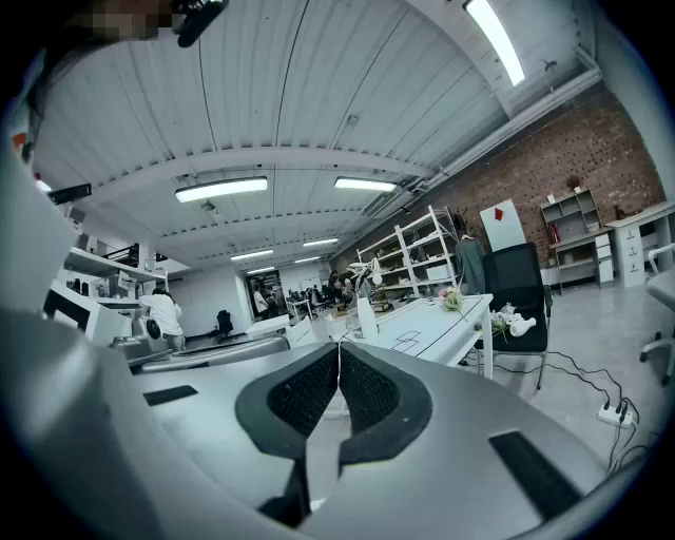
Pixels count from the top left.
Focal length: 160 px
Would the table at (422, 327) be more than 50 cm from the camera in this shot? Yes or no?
yes

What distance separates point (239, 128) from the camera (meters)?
1.171 m

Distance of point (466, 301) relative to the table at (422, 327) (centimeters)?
35.1 cm

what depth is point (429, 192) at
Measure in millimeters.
3041 mm

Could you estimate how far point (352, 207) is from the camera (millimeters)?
3943 mm

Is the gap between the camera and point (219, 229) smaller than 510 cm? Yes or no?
yes

